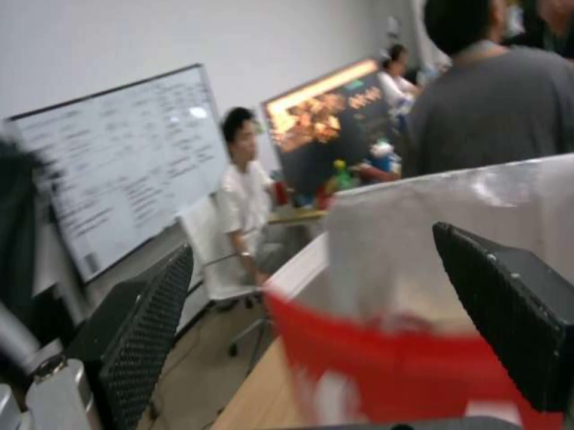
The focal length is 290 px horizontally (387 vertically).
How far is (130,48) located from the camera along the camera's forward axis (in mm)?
2317

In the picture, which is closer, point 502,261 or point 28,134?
point 502,261

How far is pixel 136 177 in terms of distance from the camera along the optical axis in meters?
2.236

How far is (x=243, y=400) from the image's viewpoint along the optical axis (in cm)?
63.9

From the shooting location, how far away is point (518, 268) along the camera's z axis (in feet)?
0.264

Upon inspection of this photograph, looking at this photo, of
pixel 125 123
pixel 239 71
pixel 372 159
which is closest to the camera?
pixel 372 159

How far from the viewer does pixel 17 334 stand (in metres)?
0.765

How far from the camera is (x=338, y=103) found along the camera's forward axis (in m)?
1.415

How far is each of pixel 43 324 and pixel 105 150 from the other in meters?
0.971

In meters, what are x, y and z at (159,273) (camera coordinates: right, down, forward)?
(-0.041, 0.014, 0.095)

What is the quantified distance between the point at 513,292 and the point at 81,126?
2.482 metres

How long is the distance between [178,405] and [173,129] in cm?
162.8

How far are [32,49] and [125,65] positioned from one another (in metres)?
0.565

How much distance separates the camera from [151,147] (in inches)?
92.22

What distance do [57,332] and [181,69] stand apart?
181.5 centimetres

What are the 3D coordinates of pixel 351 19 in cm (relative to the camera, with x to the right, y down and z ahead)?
(103.1, -237.4, 461.4)

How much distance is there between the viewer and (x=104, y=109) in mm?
2108

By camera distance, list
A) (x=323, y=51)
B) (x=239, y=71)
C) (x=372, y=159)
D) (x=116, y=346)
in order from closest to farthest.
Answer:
(x=116, y=346)
(x=372, y=159)
(x=239, y=71)
(x=323, y=51)

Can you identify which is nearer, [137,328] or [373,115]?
[137,328]

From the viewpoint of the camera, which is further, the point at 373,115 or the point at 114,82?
the point at 114,82

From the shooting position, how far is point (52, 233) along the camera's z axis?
6.467 feet

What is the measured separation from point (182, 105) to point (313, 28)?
222.6 centimetres

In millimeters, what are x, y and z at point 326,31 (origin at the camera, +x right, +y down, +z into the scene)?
(575, -1995, 4147)
